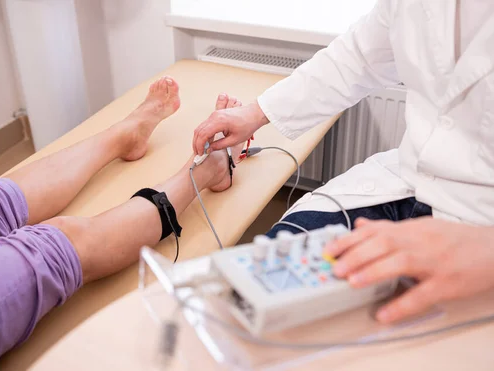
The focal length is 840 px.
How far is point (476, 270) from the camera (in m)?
1.16
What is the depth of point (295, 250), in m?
1.16
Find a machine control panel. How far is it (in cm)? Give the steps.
Position in the image: (290, 281)
Endpoints: (218, 271), (396, 283)
Size in pixels = sqrt((396 - 218)**2 + (283 - 271)**2) = 178 px
Real size ~ 24.0 cm
Depth = focal length * real size / size in pixels = 840 * 24.0 / 178 = 113.3 cm
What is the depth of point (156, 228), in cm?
163.2
